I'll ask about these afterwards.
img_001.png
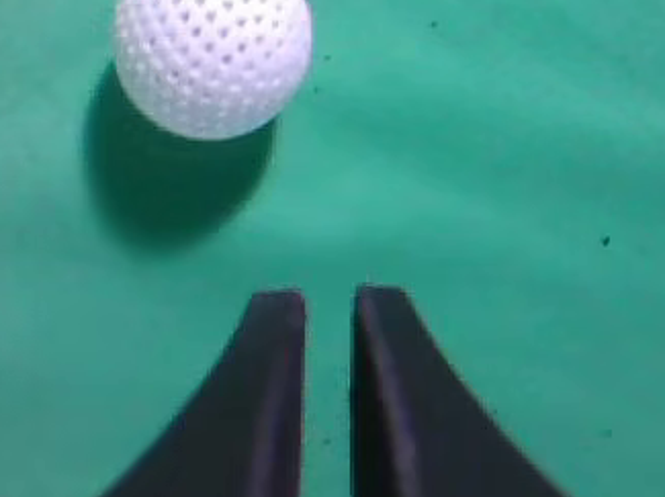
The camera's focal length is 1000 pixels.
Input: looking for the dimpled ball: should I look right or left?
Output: Left.
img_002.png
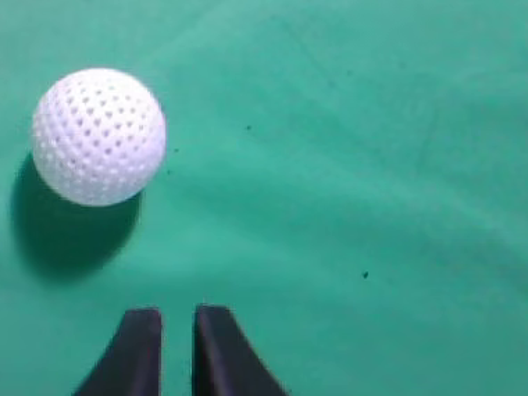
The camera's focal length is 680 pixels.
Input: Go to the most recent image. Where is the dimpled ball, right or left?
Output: Left.
